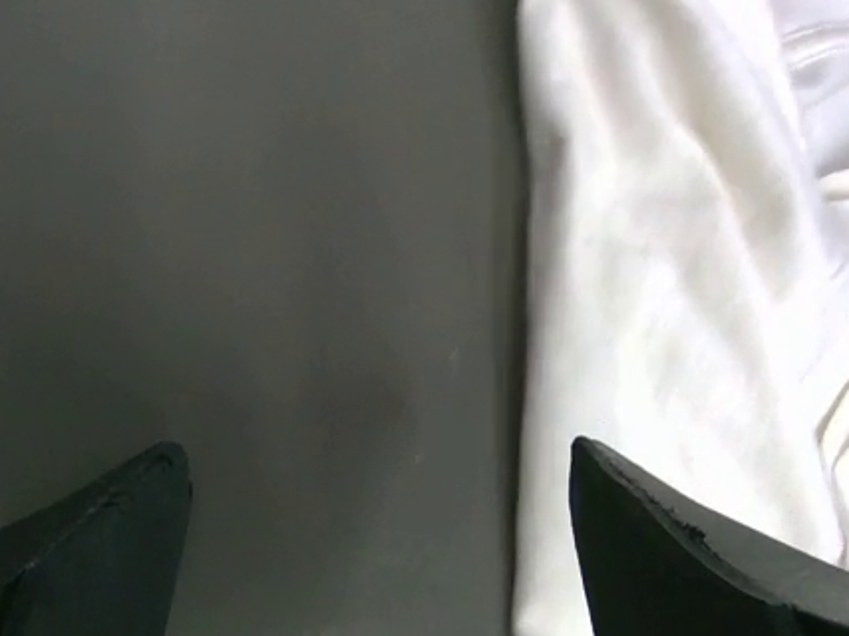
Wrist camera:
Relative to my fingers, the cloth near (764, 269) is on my right.
